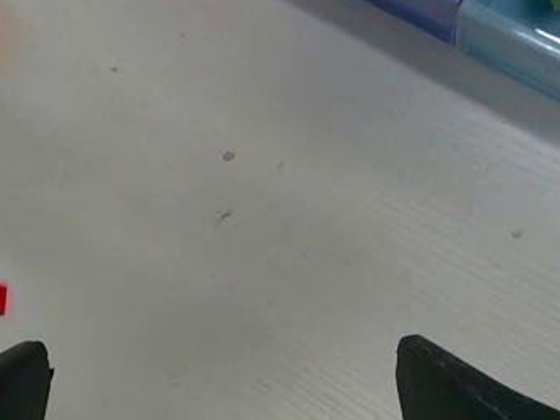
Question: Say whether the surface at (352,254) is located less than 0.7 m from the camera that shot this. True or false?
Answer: true

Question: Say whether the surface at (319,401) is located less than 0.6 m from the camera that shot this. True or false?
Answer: true

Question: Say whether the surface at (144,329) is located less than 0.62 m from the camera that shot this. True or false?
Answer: true

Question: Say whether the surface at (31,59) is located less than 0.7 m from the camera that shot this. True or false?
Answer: true

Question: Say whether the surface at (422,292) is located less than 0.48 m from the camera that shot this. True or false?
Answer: true

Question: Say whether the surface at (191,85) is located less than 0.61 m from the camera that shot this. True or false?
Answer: true

